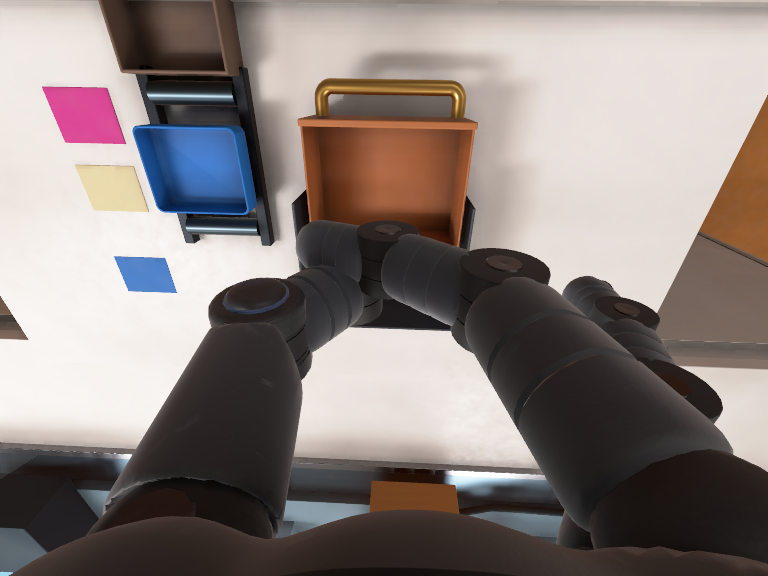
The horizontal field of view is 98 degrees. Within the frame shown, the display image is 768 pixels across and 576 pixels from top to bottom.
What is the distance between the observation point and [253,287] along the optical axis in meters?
0.096

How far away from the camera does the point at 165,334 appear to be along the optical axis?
0.660 meters

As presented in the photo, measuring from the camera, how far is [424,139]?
456mm

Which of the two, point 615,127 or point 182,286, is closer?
point 615,127

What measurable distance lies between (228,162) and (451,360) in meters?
0.509

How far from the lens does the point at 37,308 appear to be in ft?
2.105

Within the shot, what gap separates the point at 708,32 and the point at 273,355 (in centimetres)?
60.5

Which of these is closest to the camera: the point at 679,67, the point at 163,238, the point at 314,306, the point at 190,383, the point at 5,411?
the point at 190,383

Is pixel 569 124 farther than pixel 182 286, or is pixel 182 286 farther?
pixel 182 286

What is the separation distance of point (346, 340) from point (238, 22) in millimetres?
498

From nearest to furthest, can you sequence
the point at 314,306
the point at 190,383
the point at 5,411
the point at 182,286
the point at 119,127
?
the point at 190,383 → the point at 314,306 → the point at 119,127 → the point at 182,286 → the point at 5,411

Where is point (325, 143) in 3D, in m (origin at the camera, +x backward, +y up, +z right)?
(-0.464, 0.199, -0.081)

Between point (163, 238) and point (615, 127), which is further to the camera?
point (163, 238)

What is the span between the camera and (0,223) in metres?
0.557

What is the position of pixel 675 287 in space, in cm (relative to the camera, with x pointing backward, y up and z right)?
(-89.8, 0.1, 77.7)

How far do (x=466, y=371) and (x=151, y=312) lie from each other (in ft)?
2.026

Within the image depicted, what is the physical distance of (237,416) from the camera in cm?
6.3

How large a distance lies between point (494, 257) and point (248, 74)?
48.1 cm

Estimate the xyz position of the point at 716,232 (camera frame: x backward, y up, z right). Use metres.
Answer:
(-1.373, 0.226, 1.356)

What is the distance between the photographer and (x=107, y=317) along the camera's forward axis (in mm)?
645

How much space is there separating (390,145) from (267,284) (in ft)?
1.360

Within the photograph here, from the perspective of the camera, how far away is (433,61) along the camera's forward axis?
42.1cm

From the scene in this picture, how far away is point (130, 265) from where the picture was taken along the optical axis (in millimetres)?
585
